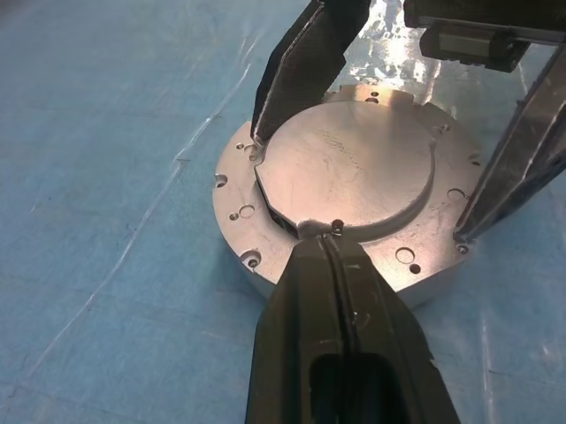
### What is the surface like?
It is a scuffed blue surface with pale scratch lines.

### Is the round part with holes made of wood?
No, it looks like metal.

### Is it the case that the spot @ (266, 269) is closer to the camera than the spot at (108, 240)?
yes

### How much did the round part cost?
I can't tell its cost from the photo.

